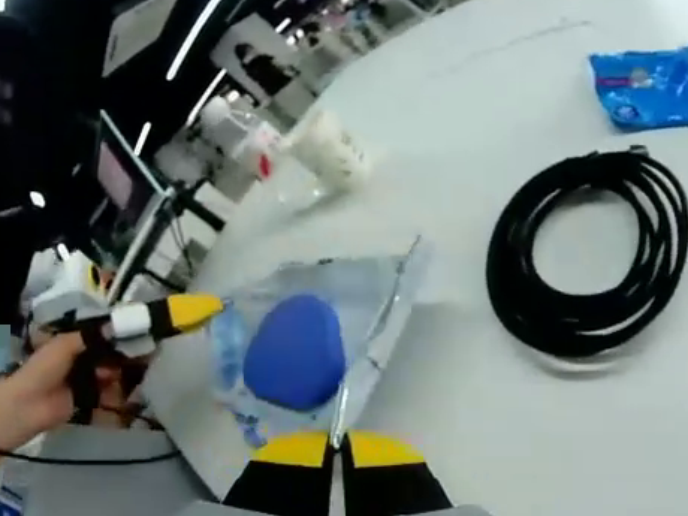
**What's the camera's distance to the surface at 554,63 (millimeters)? Leave out the unit.**
223

**Tell me the distance from the viewpoint to the surface at 283,32. Report lengths in millimeters. Leave out the unit.**
3950

**how far behind the surface at 386,283, depth-wise, is the surface at 289,87 (millimeters)? Leave out the unit.**
2963

**Determine whether the surface at 368,458 is positioned at a distance of less than 200 mm from the camera.**
yes

**depth of the surface at 204,409
Report lengths in millimeters. Leave out the unit.**
270

